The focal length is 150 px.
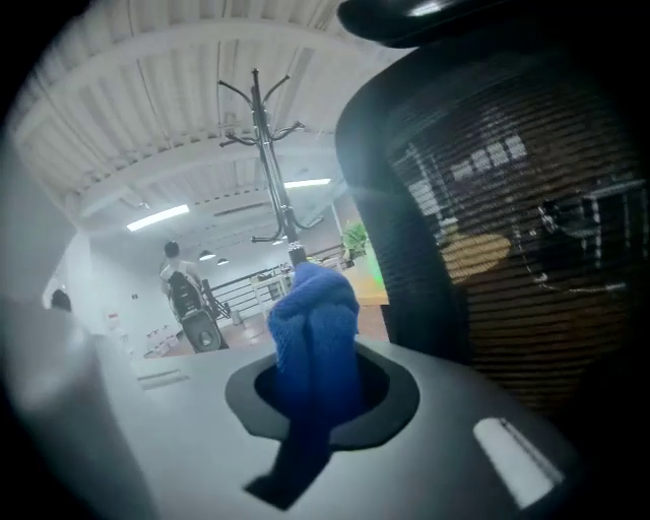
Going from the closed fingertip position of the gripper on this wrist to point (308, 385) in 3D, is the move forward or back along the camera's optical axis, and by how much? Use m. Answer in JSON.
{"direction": "back", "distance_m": 0.039}

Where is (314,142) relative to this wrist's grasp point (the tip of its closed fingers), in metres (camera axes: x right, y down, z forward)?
(-0.222, -2.050, 2.172)

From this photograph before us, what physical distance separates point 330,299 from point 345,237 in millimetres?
681

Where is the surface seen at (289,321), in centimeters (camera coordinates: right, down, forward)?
(-1.9, 3.3, 7.5)

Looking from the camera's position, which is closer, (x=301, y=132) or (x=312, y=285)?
(x=312, y=285)

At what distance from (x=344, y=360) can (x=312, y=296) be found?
0.040 m

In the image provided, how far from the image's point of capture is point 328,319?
0.263 ft

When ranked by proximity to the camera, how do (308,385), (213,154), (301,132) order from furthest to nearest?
1. (301,132)
2. (213,154)
3. (308,385)

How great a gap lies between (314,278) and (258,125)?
1.991 ft

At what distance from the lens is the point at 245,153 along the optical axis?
184.9 cm

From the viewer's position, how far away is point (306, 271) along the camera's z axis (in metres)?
0.097

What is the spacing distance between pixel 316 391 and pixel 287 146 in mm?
2805

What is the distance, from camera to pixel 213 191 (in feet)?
9.470

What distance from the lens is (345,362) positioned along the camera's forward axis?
74 mm

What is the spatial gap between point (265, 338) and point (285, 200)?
241.9 centimetres

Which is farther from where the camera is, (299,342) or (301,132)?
(301,132)

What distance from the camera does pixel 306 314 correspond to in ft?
0.260

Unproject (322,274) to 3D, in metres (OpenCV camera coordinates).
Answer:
(-0.003, 0.010, 0.093)

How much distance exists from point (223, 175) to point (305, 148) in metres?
1.745

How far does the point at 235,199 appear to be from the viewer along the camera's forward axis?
11.514 ft

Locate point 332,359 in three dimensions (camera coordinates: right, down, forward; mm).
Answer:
(3, 54, 73)

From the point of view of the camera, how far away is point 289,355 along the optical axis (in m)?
0.070

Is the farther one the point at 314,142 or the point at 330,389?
the point at 314,142

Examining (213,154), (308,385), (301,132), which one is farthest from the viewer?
(301,132)

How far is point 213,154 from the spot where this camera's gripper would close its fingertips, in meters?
2.672

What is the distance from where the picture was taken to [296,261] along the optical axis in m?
0.443
